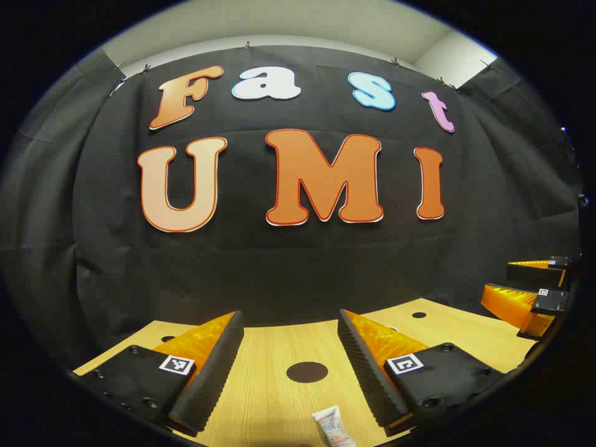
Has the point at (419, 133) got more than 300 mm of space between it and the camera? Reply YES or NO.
YES.

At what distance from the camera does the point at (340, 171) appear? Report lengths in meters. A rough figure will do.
Around 0.49 m.

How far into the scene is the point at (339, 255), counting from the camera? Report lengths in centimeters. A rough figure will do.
About 52 cm.

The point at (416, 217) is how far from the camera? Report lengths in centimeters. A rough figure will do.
About 53 cm.

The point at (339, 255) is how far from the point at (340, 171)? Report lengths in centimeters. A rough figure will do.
approx 25 cm

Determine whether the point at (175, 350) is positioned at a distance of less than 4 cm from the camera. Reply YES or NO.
NO.

